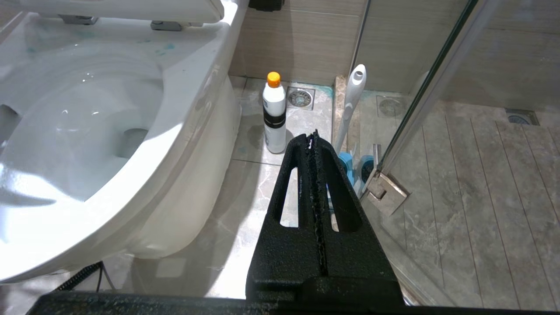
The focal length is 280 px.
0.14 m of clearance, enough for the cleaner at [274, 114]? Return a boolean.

true

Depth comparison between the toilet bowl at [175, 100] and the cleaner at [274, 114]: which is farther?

the cleaner

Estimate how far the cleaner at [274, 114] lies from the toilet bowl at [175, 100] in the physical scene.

about 324 mm

